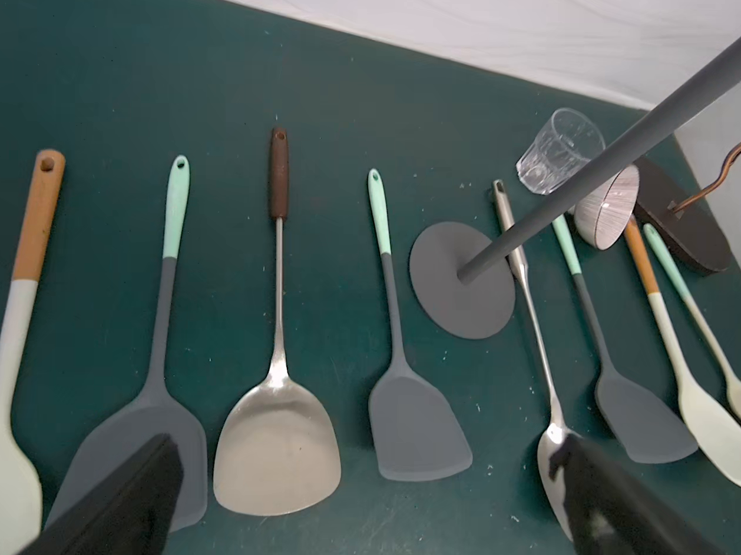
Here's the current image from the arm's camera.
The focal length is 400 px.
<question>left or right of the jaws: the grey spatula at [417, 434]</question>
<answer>Right.</answer>
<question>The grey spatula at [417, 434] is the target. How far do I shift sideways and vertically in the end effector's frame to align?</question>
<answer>1.8 inches right, 9.4 inches down.</answer>
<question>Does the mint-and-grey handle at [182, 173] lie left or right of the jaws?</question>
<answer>Left.</answer>
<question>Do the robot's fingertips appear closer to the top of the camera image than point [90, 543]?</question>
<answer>Yes.</answer>
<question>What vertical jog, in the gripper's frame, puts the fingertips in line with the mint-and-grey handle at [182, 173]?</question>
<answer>1.7 inches down.</answer>
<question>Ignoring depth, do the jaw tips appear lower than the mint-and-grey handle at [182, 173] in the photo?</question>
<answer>Yes.</answer>
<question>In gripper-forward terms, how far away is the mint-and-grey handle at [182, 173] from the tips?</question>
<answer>Around 13.1 inches.</answer>
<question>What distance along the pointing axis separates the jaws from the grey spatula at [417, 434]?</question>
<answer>Around 7.6 inches.</answer>
